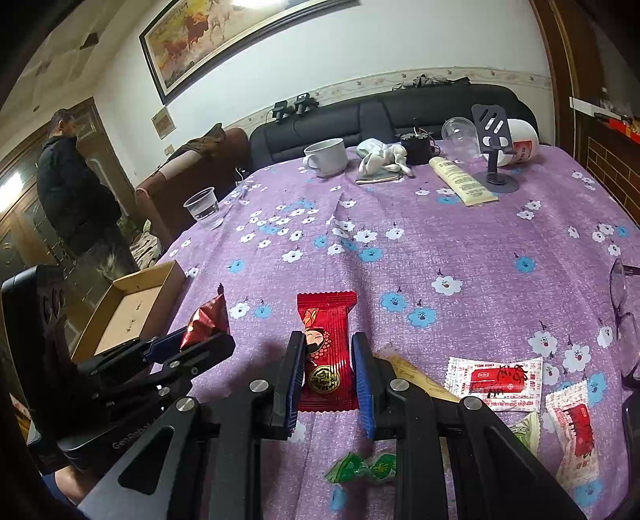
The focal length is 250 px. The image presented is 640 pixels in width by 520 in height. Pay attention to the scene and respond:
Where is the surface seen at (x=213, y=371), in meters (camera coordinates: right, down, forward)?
(-0.109, 0.093, 0.208)

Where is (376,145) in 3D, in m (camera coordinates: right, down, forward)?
(0.093, -0.242, 0.408)

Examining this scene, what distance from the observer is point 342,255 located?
25.8cm

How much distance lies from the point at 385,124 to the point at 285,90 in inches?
31.82

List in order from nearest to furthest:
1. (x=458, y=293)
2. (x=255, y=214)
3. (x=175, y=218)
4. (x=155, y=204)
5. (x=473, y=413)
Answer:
(x=473, y=413) < (x=458, y=293) < (x=255, y=214) < (x=155, y=204) < (x=175, y=218)

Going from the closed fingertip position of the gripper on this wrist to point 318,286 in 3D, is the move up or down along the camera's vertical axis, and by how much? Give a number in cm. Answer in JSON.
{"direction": "up", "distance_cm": 2.5}

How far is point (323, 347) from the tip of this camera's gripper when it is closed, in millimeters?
16

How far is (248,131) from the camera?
66.04 inches

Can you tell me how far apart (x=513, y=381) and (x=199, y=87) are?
2433 millimetres

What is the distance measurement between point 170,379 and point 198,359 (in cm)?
2.8

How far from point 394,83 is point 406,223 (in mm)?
1483

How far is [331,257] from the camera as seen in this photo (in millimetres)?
269

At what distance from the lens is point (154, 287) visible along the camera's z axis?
362 millimetres

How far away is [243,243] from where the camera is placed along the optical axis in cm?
37.0

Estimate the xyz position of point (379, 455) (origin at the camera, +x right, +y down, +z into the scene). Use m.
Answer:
(0.030, 0.103, 0.111)

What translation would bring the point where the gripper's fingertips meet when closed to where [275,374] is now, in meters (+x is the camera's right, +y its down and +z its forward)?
(-0.021, 0.002, -0.042)

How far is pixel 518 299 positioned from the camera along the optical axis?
6.40 inches

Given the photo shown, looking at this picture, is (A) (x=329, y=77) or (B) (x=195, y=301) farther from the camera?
(A) (x=329, y=77)

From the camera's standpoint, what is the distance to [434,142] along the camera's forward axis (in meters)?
0.41

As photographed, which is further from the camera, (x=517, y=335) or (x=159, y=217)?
(x=159, y=217)

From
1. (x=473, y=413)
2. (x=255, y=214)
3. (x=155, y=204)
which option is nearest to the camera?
(x=473, y=413)

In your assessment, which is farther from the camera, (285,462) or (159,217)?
(159,217)

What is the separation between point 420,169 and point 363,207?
16.0cm

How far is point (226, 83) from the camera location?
1.38 m

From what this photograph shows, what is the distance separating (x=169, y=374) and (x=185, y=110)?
248.2cm

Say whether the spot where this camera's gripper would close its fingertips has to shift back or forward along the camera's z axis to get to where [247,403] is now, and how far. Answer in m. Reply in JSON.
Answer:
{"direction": "back", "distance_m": 0.060}

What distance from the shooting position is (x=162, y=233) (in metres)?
1.23
